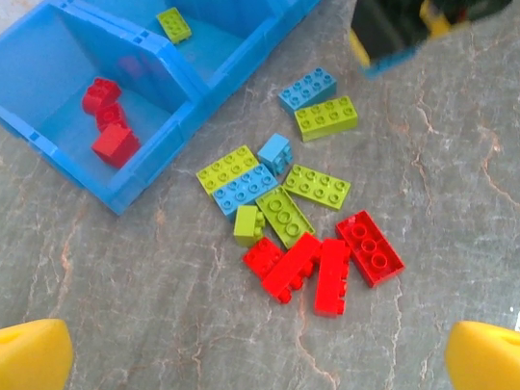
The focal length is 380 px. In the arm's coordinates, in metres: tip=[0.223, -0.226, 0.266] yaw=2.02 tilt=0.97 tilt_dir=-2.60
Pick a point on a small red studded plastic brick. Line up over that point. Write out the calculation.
Small red studded plastic brick: pixel (376, 258)
Where the gripper would land: (303, 387)
Error right in the picture ≈ 0.072 m
Error up in the picture ≈ 0.101 m
Picture right, in the arm's axes = (cos(yaw), sin(yaw)) = (cos(2.02), sin(2.02)) = (-0.434, 0.901)
Picture up, in the arm's axes = (-sin(yaw), cos(yaw)) = (-0.901, -0.434)
Move = error right * picture right + error up * picture up = 0.072 * (-0.434, 0.901) + 0.101 * (-0.901, -0.434) = (-0.122, 0.021) m
New position = tip + move = (0.223, -0.226) + (-0.122, 0.021) = (0.101, -0.205) m
Distance to move = sqrt((-0.122)^2 + 0.021^2) = 0.124 m
Lined up before the move (within 0.02 m)? 0.124 >= 0.02, so no
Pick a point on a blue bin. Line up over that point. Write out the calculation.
Blue bin: pixel (95, 28)
Where the gripper would land: (303, 387)
Error right in the picture ≈ -0.201 m
Error up in the picture ≈ 0.356 m
Picture right, in the arm's axes = (cos(yaw), sin(yaw)) = (cos(2.02), sin(2.02)) = (-0.434, 0.901)
Picture up, in the arm's axes = (-sin(yaw), cos(yaw)) = (-0.901, -0.434)
Move = error right * picture right + error up * picture up = -0.201 * (-0.434, 0.901) + 0.356 * (-0.901, -0.434) = (-0.234, -0.336) m
New position = tip + move = (0.223, -0.226) + (-0.234, -0.336) = (-0.011, -0.562) m
Distance to move = sqrt((-0.234)^2 + (-0.336)^2) = 0.409 m
Lined up before the move (within 0.02 m)? 0.409 >= 0.02, so no
